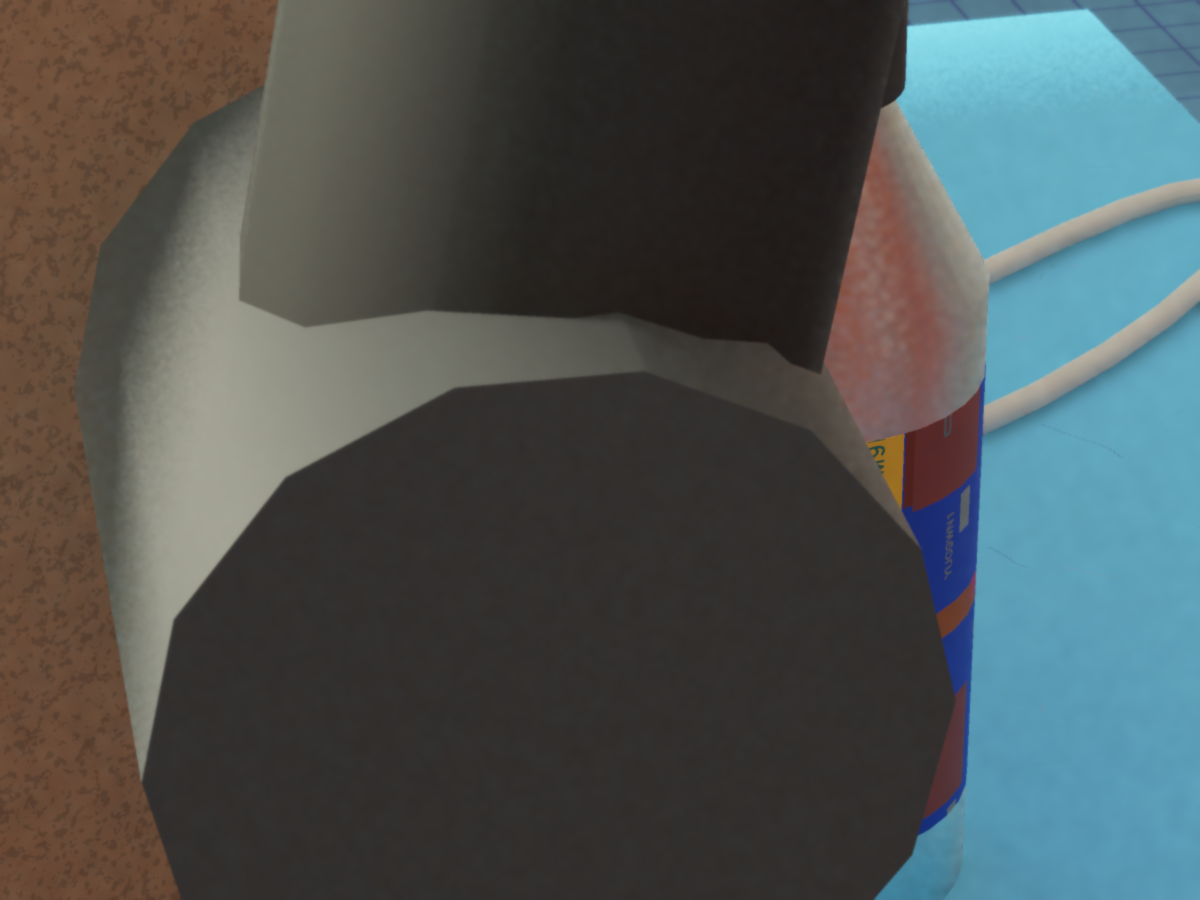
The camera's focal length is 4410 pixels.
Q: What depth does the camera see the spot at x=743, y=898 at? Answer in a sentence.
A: From where the picture was taken, the spot at x=743, y=898 is about 39.3 cm away.
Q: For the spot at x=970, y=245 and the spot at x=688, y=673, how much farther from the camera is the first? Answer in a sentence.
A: From the viewpoint, the spot at x=970, y=245 is farther than the spot at x=688, y=673 by approximately 24.4 cm.
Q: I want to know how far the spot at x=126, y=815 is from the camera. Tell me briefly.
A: The depth at the spot at x=126, y=815 is 49.5 cm.
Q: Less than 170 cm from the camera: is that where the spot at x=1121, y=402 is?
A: Yes
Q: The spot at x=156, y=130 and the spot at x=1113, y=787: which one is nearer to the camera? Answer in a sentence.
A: From the camera's viewpoint, the closer of the spot at x=156, y=130 and the spot at x=1113, y=787 is the spot at x=156, y=130.
